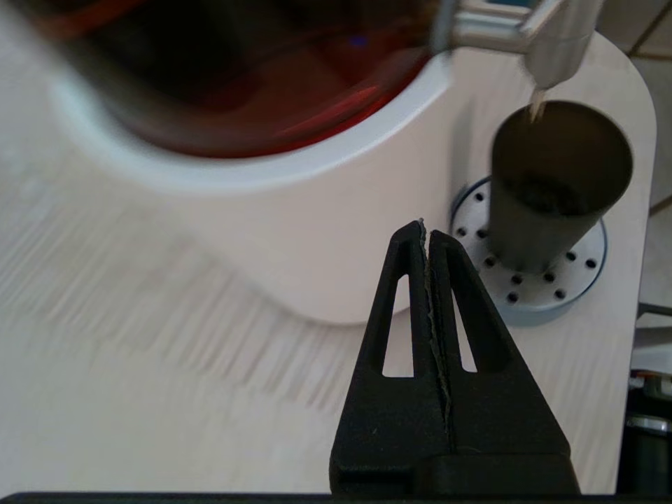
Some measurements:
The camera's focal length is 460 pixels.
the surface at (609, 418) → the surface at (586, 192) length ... 6.9 inches
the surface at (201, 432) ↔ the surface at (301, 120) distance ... 12.3 inches
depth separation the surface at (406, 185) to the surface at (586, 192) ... 2.2 inches
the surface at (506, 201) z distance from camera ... 10.1 inches
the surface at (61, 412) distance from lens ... 17.1 inches
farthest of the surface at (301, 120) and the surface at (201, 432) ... the surface at (201, 432)
